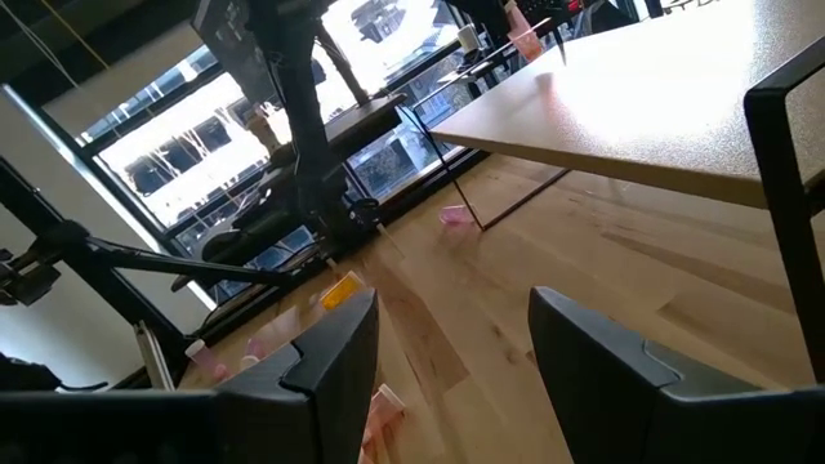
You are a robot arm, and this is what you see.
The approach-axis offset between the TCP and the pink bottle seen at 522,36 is 40.3 cm.
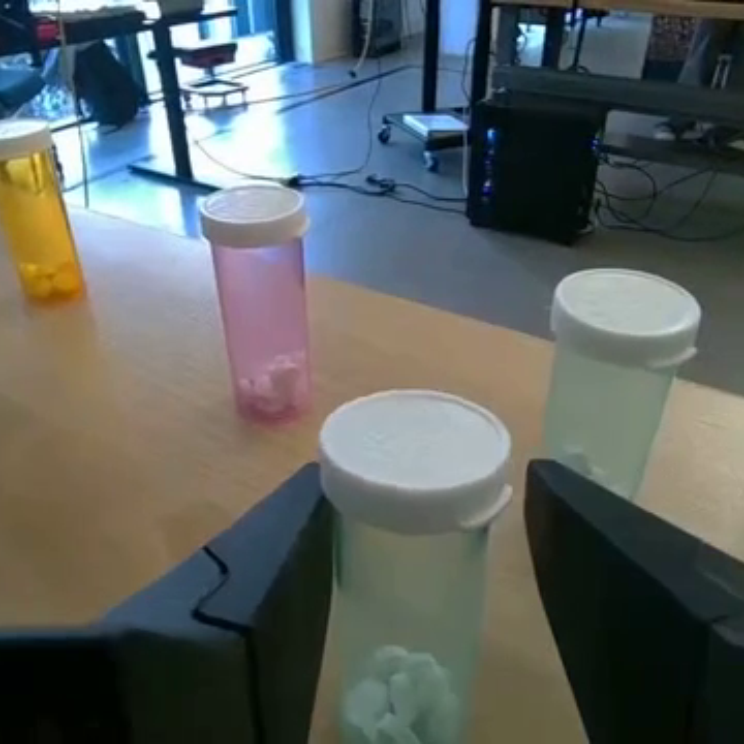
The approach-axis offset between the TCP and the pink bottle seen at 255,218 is 6.8 cm.
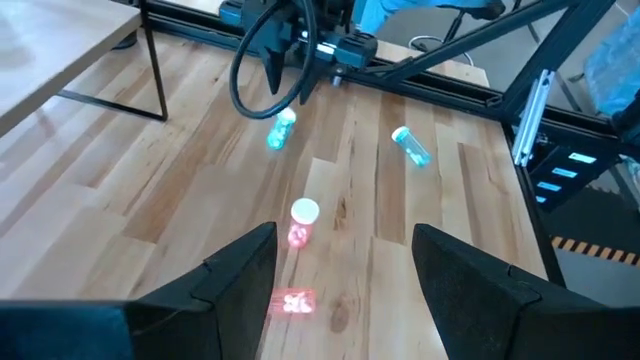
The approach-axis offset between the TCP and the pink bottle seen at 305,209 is 19.3 cm.
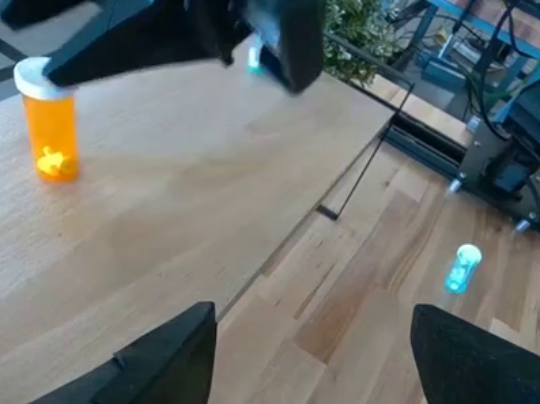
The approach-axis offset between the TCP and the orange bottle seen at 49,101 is 12.8 cm.
